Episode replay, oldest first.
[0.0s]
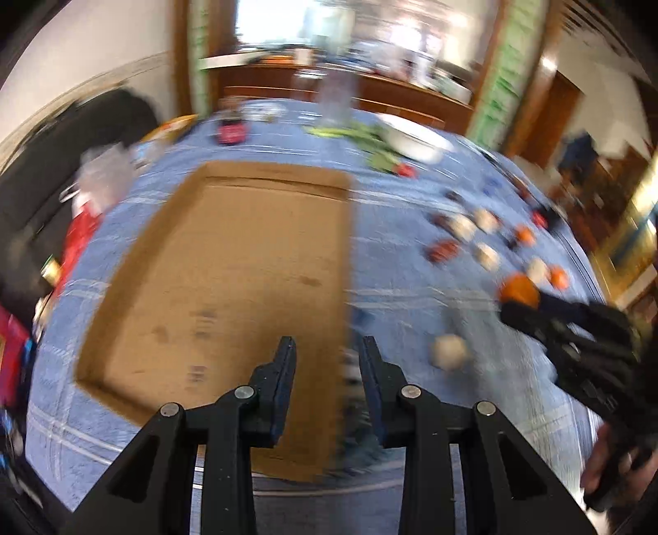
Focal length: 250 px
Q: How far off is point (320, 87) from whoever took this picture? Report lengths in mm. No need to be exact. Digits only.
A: 386
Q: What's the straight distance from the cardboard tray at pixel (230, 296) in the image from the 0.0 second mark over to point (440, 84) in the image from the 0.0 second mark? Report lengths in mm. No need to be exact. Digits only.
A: 1134
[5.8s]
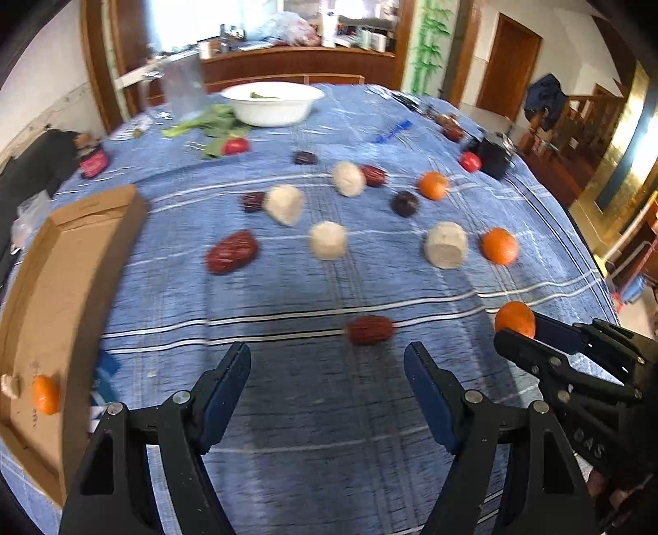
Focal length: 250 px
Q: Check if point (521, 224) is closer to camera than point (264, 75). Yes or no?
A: yes
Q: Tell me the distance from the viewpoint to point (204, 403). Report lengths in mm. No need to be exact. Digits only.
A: 67
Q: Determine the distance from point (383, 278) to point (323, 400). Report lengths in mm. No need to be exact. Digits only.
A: 99
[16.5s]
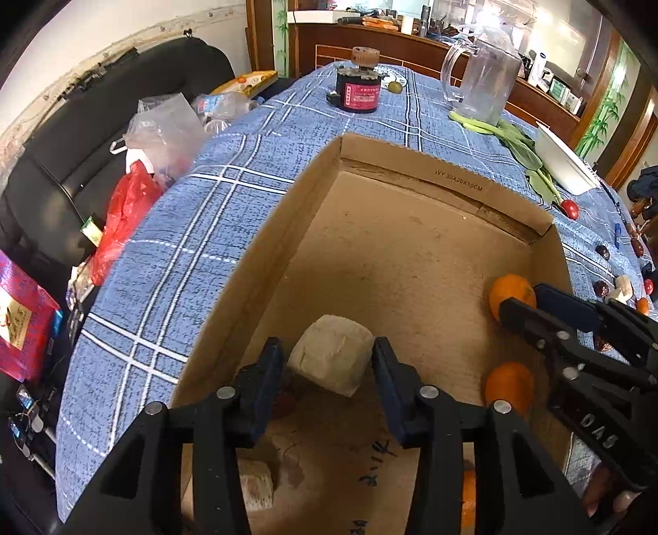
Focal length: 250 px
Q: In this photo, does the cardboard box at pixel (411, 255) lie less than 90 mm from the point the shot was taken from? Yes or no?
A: no
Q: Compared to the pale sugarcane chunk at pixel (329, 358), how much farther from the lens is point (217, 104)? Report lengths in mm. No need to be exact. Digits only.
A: 527
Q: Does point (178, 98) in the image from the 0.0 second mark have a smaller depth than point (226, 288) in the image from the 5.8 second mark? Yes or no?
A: no
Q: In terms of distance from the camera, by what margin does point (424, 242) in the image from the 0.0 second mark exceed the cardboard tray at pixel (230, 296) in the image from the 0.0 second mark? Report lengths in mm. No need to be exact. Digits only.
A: 78
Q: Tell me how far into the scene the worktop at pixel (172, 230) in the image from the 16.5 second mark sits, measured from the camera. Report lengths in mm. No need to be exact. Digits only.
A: 162
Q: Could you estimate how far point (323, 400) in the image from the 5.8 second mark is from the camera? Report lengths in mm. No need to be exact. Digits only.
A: 137
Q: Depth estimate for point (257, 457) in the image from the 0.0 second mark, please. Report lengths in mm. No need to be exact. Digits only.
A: 139
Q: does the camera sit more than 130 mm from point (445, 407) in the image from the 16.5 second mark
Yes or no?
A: no
